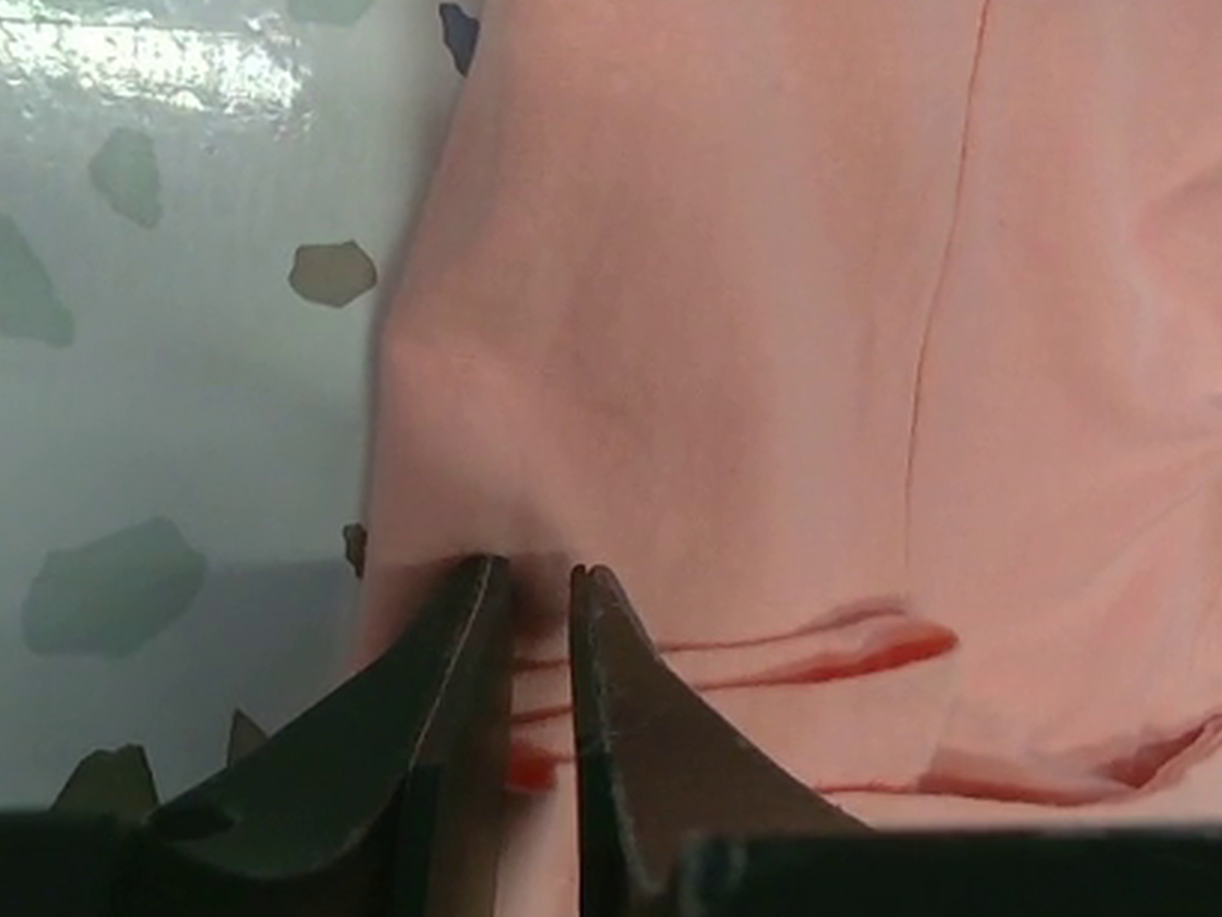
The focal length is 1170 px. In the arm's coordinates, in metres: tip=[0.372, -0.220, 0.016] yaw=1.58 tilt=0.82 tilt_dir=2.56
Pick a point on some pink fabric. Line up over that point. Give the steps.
Pink fabric: pixel (978, 117)
Spot straight below the gripper: (528, 581)
Offset right in the picture: about 0.081 m
Offset up in the picture: about 0.060 m
Picture right, in the arm's axes = (cos(yaw), sin(yaw)) = (cos(1.58), sin(1.58)) = (-0.009, 1.000)
Picture up, in the arm's axes = (-sin(yaw), cos(yaw)) = (-1.000, -0.009)
Move = offset right * picture right + offset up * picture up = 0.081 * (-0.009, 1.000) + 0.060 * (-1.000, -0.009) = (-0.061, 0.080) m
Target = tip + move = (0.372, -0.220) + (-0.061, 0.080) = (0.311, -0.140) m
Length of the move = sqrt((-0.061)^2 + 0.080^2) = 0.101 m
Lined up before the move (within 0.02 m)? 0.101 >= 0.02, so no
